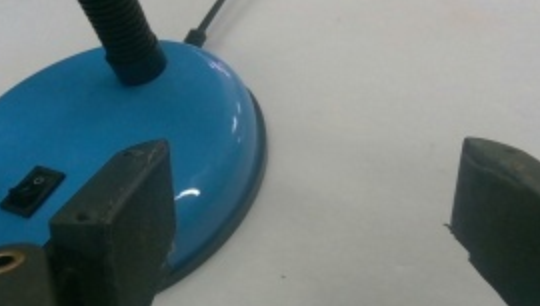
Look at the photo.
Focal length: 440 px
Question: For this image, determine the depth of the point at (393, 193).
Answer: 170 mm

Question: From where this photo was taken, how far away is the black rocker switch at (31, 191)?
Answer: 166 mm

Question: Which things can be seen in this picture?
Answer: A blue base with a black ribbed stem and a switch, a dark cord, two dark gripper fingers and a pale surface.

Question: which one is more distant the point at (327, 261) or the point at (463, 33)
Answer: The point at (463, 33)

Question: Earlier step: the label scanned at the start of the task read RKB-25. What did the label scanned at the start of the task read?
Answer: RKB-25

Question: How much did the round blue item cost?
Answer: The photo doesn't show its price, so I can't tell.

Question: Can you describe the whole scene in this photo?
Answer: A round, glossy blue base with a black ribbed stem and a small black switch sits on a plain pale surface. Two dark gripper fingers reach in from the bottom left and the right, with an open gap between them. A dark cord leads away from the base at the top.

